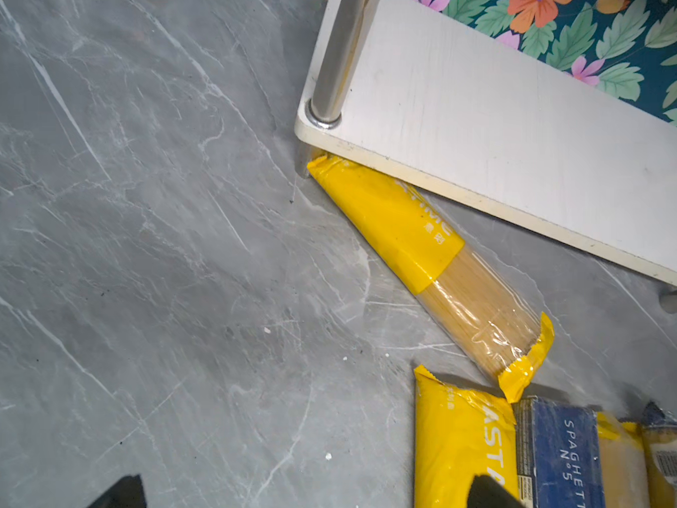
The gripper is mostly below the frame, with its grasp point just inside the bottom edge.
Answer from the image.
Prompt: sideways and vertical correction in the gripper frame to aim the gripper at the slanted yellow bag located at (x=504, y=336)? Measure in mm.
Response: right by 175mm, down by 69mm

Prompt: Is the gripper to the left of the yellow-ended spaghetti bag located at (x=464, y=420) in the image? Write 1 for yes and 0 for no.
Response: 1

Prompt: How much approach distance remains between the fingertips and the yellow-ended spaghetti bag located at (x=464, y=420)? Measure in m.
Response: roughly 0.139m

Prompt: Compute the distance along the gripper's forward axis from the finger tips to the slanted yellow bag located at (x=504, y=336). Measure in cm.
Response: roughly 18.8cm

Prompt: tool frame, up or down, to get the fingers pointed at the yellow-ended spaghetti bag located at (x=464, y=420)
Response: down

